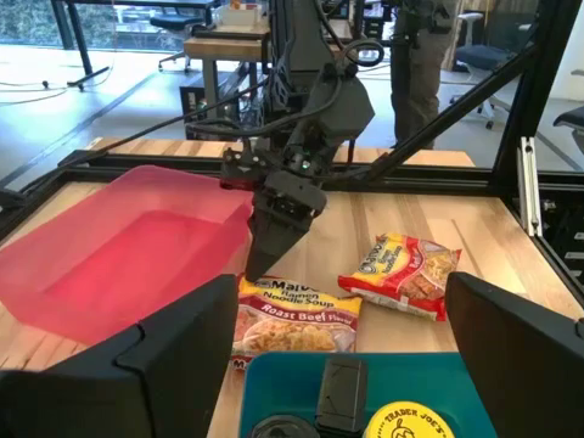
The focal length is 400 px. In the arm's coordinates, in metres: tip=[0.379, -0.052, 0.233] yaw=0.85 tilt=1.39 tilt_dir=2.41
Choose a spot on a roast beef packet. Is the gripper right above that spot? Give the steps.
Roast beef packet: at (285, 319)
Where the gripper would land: below the image
Offset right in the image ≈ -0.030 m
Offset up in the image ≈ 0.179 m
Image right, in the arm's axes = (cos(yaw), sin(yaw)) = (cos(0.85), sin(0.85)) = (0.660, 0.751)
Image up, in the arm's axes = (-sin(yaw), cos(yaw)) = (-0.751, 0.660)
Move = offset right · image right + offset up · image up = -0.030 · (0.660, 0.751) + 0.179 · (-0.751, 0.660) = (-0.154, 0.096) m
New position = tip + move = (0.379, -0.052) + (-0.154, 0.096) = (0.225, 0.044) m
Length of the move = √((-0.154)² + 0.096²) = 0.181 m
Lined up (within 0.02 m)? 0.181 ≥ 0.02, so no
